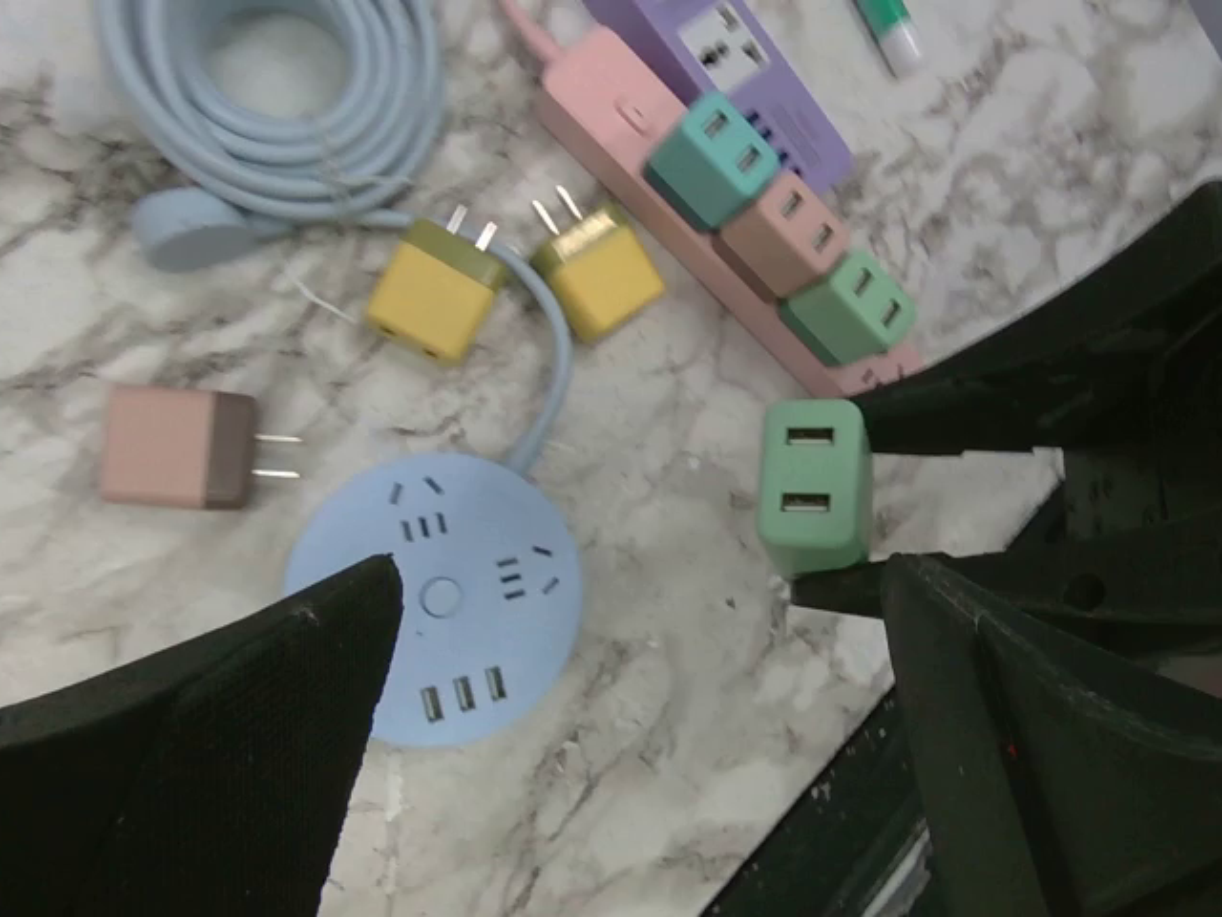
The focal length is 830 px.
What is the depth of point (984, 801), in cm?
10.2
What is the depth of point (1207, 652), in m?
0.17
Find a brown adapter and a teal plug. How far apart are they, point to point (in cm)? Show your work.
Brown adapter: pixel (182, 430), depth ≈ 27.8 cm
Teal plug: pixel (716, 163), depth ≈ 31.5 cm
Offset across the image ≈ 20.9 cm
Depth offset = 31.5 - 27.8 = 3.7 cm
Straight-line distance = sqrt(offset across the image^2 + depth offset^2) = sqrt(20.9^2 + 3.7^2) = 21.2 cm
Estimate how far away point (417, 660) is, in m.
0.30
